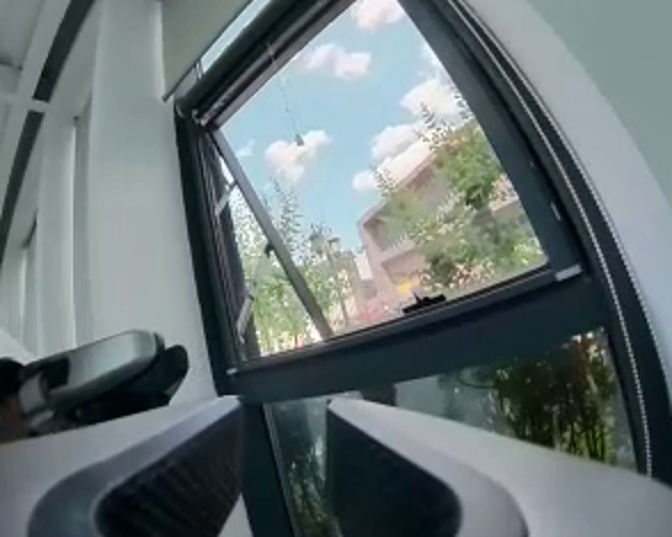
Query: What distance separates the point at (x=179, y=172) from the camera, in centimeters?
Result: 84.3 cm
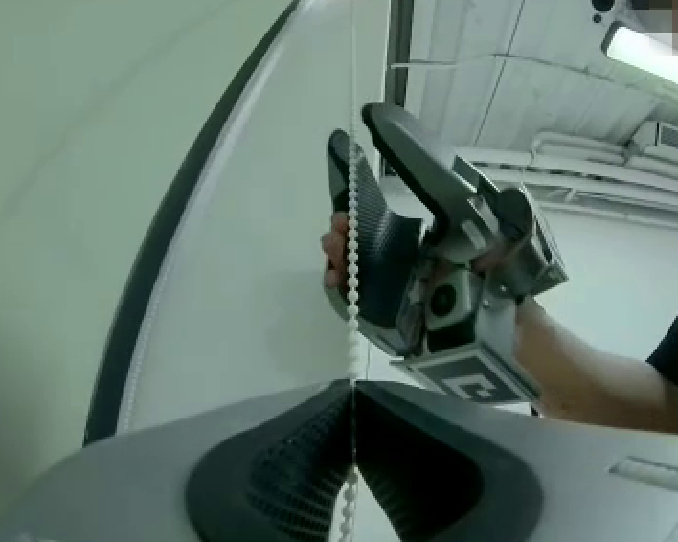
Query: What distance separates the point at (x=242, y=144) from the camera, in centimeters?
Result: 35.0 cm
